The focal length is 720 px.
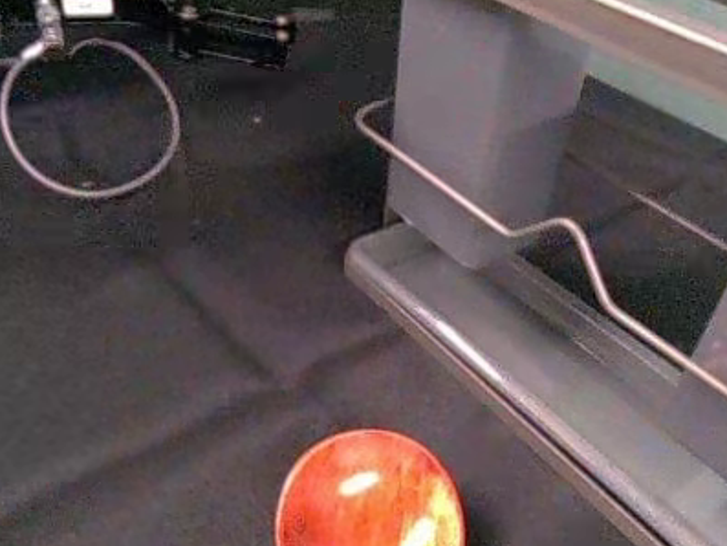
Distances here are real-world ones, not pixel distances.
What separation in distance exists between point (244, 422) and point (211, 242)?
0.117 meters

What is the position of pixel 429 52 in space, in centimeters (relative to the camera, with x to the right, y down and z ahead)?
(2.3, -7.9, 26.7)

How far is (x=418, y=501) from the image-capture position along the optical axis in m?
0.238

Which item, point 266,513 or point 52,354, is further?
point 52,354

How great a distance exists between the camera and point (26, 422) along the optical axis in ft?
0.980

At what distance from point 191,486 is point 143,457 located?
26 mm

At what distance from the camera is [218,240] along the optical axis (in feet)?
1.252

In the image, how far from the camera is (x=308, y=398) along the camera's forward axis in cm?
30.8

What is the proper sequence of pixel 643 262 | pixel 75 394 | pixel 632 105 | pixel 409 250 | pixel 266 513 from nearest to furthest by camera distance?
1. pixel 266 513
2. pixel 75 394
3. pixel 409 250
4. pixel 643 262
5. pixel 632 105

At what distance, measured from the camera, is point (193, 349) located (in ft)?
1.076

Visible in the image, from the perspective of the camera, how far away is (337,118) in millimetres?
474

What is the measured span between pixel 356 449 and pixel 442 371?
0.082 m

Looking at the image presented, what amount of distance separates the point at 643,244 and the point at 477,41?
0.690ft

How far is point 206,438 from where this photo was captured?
0.294 metres

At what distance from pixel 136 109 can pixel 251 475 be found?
28.4 cm

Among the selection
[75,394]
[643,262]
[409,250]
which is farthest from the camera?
[643,262]

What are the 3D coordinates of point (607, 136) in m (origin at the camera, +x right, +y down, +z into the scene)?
(0.166, -0.092, 0.509)

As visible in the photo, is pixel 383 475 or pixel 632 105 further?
pixel 632 105

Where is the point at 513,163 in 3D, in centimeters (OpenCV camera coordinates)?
(5.5, -4.0, 27.3)

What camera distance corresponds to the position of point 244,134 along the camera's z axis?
0.456 m

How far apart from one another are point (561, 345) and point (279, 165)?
0.665 feet

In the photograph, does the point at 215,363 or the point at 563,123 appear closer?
the point at 563,123

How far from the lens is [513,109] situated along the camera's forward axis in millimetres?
256
